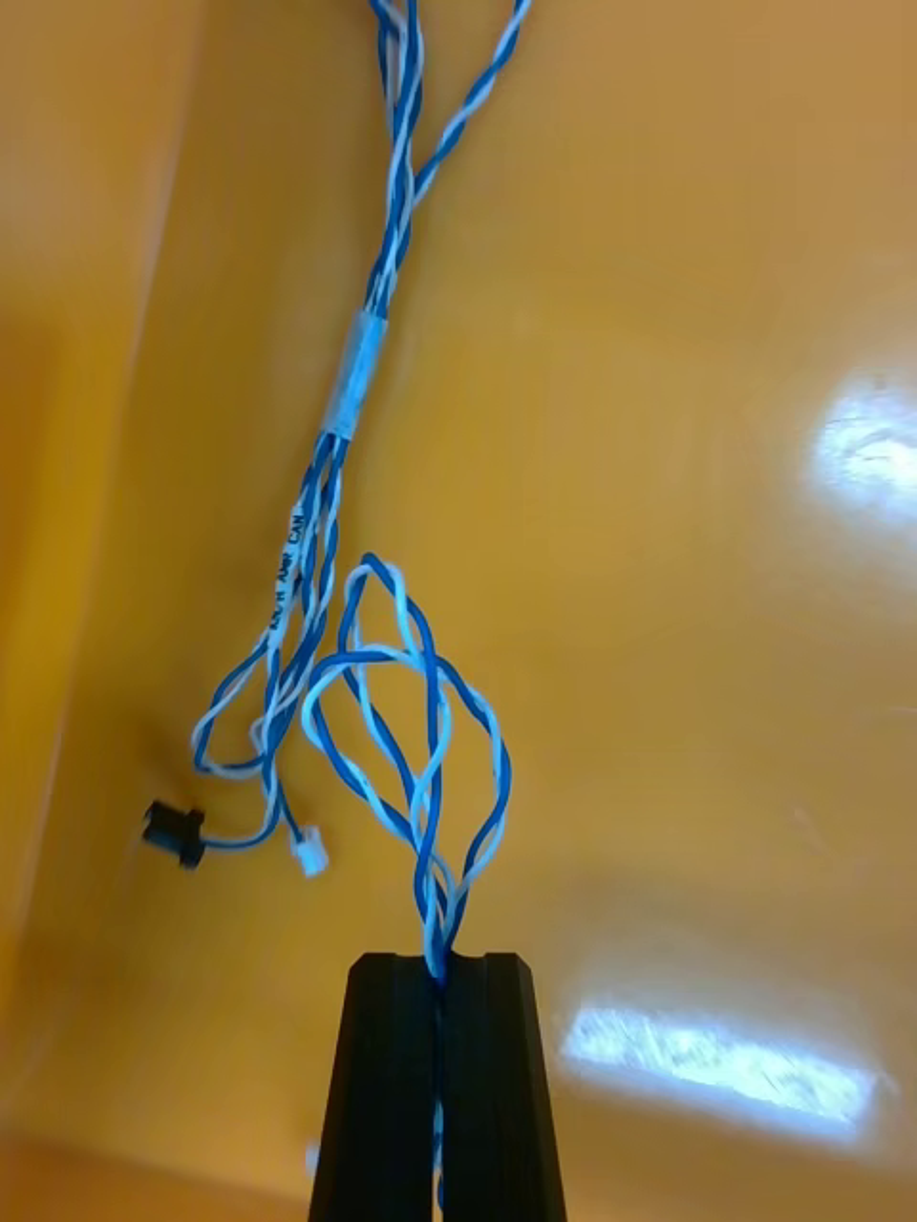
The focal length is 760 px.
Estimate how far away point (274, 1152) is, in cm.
16.5
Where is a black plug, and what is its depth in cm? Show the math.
Position in the image: (180, 833)
Edges: (144, 829), (200, 840)
Size in pixels = sqrt((200 - 144)^2 + (840 - 829)^2) = 57 px
Actual size: about 1.0 cm
Distance from the camera = focal length * actual size / size in pixels = 760 * 1.0 / 57 = 13.3 cm
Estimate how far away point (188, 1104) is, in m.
0.16
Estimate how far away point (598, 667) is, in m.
0.14
